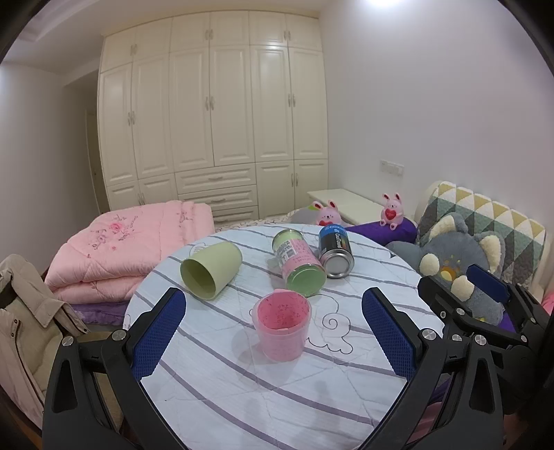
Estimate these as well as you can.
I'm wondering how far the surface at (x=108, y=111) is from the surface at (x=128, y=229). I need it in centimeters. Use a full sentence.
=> The actual distance between the surface at (x=128, y=229) and the surface at (x=108, y=111) is close to 143.7 centimeters.
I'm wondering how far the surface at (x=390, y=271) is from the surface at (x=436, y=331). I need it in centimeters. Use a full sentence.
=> The actual distance between the surface at (x=436, y=331) and the surface at (x=390, y=271) is close to 16.5 centimeters.
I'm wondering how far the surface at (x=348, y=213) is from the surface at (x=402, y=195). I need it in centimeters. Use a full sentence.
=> The actual distance between the surface at (x=402, y=195) and the surface at (x=348, y=213) is close to 41.1 centimeters.
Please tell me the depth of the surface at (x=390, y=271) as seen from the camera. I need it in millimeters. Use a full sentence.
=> Measured from the camera, the surface at (x=390, y=271) is 368 millimeters away.
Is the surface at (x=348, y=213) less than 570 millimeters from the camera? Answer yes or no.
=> No
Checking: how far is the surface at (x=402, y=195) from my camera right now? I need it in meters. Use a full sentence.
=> The surface at (x=402, y=195) has a depth from the camera of 1.231 meters.
